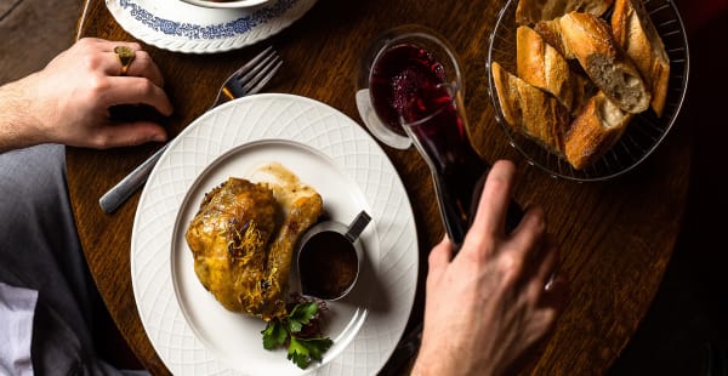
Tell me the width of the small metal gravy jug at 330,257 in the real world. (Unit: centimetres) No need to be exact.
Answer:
6 centimetres wide.
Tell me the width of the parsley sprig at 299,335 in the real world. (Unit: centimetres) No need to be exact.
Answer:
6 centimetres wide.
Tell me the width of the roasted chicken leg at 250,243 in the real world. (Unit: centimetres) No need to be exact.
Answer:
9 centimetres wide.
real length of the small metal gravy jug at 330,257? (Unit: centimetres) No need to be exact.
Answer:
Best guess, 8 centimetres.
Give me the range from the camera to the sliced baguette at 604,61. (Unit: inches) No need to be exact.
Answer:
It's 33 inches away.
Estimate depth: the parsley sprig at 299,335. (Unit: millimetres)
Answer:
902 millimetres, roughly.
